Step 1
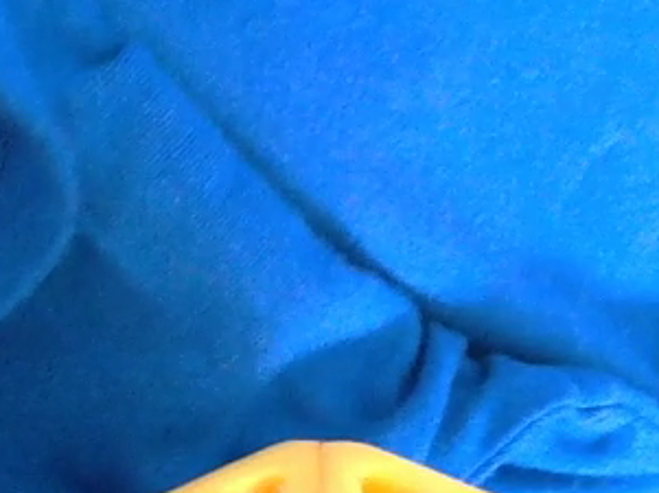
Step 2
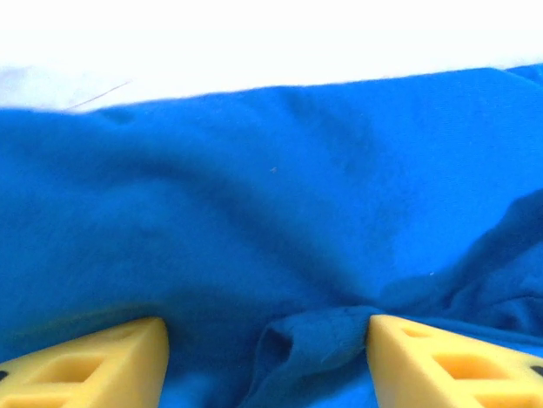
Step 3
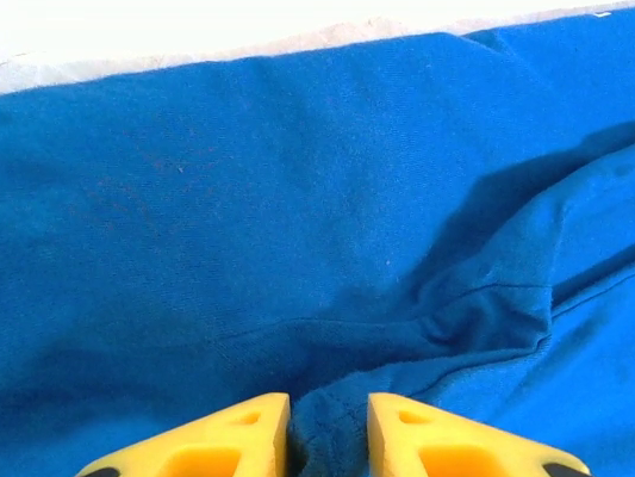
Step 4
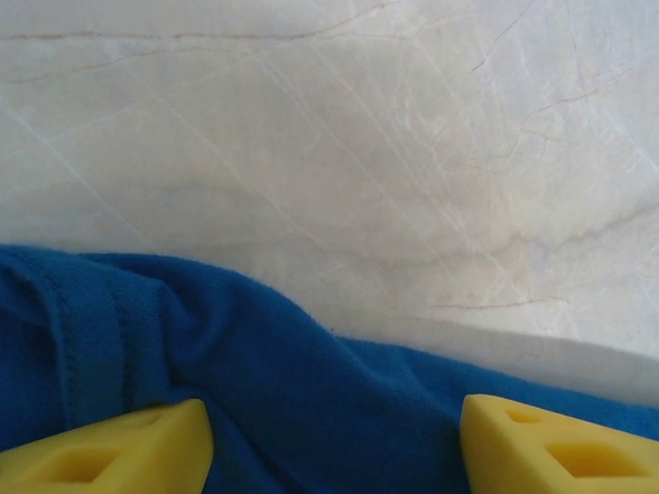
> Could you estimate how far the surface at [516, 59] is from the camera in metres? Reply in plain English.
I'd estimate 0.115 metres.
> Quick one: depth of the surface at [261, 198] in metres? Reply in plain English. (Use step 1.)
That's 0.116 metres.
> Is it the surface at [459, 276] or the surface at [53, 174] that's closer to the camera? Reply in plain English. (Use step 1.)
It's the surface at [53, 174].
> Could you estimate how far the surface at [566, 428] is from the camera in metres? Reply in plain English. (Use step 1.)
It's about 0.145 metres away.
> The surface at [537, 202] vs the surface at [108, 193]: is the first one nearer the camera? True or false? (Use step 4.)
False
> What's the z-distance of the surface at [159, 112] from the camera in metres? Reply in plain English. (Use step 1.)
Close to 0.108 metres.
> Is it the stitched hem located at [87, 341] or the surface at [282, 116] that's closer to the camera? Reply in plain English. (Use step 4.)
The stitched hem located at [87, 341] is closer to the camera.
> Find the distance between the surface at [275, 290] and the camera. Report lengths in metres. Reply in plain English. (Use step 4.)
Depth: 0.092 metres.
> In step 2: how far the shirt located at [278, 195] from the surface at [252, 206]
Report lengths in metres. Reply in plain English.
0.008 metres or so.
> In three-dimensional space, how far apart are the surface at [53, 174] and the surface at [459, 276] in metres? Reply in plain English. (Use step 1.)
Estimated: 0.068 metres.
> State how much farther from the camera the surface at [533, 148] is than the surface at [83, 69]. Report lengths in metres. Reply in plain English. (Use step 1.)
Roughly 0.038 metres farther from the camera.
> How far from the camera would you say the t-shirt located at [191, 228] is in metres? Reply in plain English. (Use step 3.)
Maybe 0.122 metres.
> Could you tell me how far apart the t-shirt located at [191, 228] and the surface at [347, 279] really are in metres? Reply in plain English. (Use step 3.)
Close to 0.046 metres.
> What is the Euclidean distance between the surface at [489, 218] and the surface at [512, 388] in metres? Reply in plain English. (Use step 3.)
Around 0.056 metres.
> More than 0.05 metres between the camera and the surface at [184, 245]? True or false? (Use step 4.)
True
